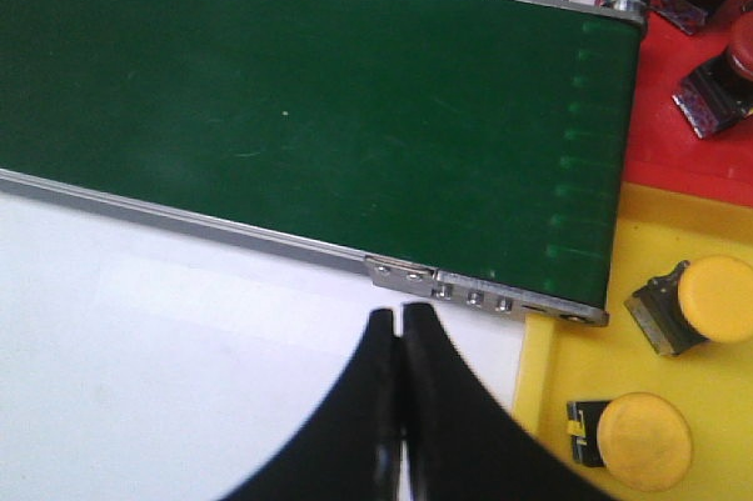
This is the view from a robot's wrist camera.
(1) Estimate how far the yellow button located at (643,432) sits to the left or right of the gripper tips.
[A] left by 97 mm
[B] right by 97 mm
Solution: B
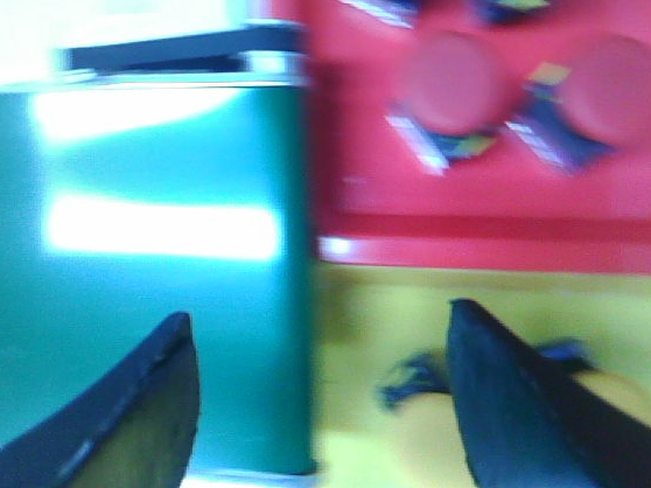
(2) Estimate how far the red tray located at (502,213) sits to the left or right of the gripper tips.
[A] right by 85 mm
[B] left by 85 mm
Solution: A
